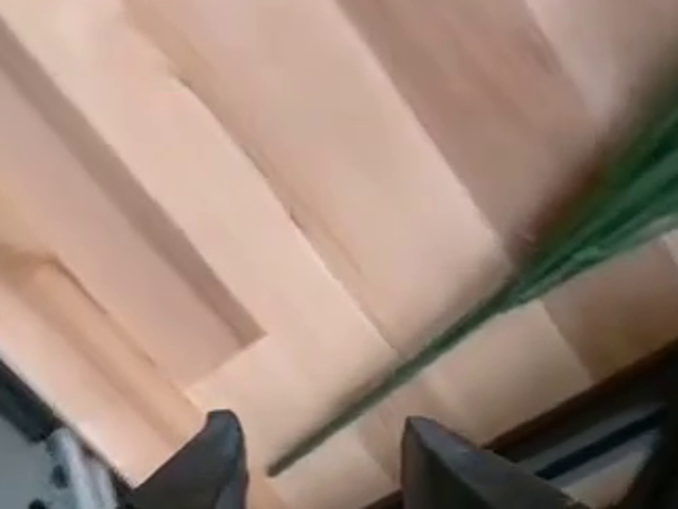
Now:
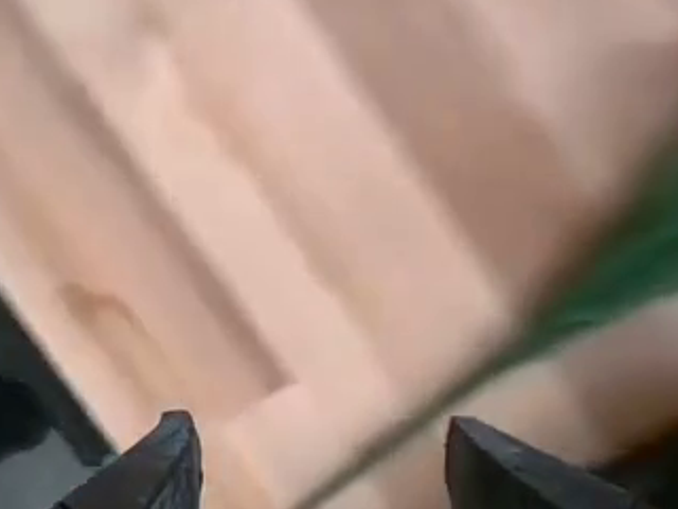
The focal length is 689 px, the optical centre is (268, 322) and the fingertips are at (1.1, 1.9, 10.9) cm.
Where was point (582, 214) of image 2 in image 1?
[584, 144]
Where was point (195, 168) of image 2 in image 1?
[138, 101]
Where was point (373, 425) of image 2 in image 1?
[355, 376]
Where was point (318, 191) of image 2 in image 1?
[290, 122]
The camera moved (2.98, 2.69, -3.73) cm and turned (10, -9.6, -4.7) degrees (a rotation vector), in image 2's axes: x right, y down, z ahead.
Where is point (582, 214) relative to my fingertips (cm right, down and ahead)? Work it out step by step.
In image 1: (584, 144)
Lens distortion: small
With the camera's turn undone = (584, 144) rotated by (-10, 9.6, 4.7) degrees = (735, 290)
Shift in x = 735 − 582 = 153 px
Pixels from centre = 735 − 268 = 467 px
Depth = (focal length × move right − pixels from centre × move ahead) / shift = (689 × 2.98 − 467 × (-3.73)) / 153 = (2053.22 − (-1741.91)) / 153 = 3795.13 / 153 = 24.8 cm
Right of the camera = (x − centre x) × depth / focal length = (582 − 268) × 24.8 / 689 = 11.3 cm
Down from the camera = (y − centre y) × depth / focal length = (214 − 322) × 24.8 / 689 = -3.9 cm
From the fingertips = (right, down, depth) − fingertips = (11.3, -3.9, 24.8) − (1.1, 1.9, 10.9) = (10.2, -5.8, 13.9) cm
Is that point where the fingertips would close? no
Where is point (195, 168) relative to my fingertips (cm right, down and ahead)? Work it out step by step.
In image 1: (138, 101)
Lens distortion: small
With the camera's turn undone = (138, 101) rotated by (-10, 9.6, 4.7) degrees = (271, 226)
Shift in x = 271 − 195 = 76 px
Pixels from centre = 271 − 268 = 3 px
Depth = (focal length × move right − pixels from centre × move ahead) / shift = (689 × 2.98 − 3 × (-3.73)) / 76 = (2053.22 − (-11.19)) / 76 = 2064.41 / 76 = 27.2 cm
Right of the camera = (x − centre x) × depth / focal length = (195 − 268) × 27.2 / 689 = -2.9 cm
Down from the camera = (y − centre y) × depth / focal length = (168 − 322) × 27.2 / 689 = -6.1 cm
From the fingertips = (right, down, depth) − fingertips = (-2.9, -6.1, 27.2) − (1.1, 1.9, 10.9) = (-4.0, -8.0, 16.3) cm
Is that point where the fingertips would close? no
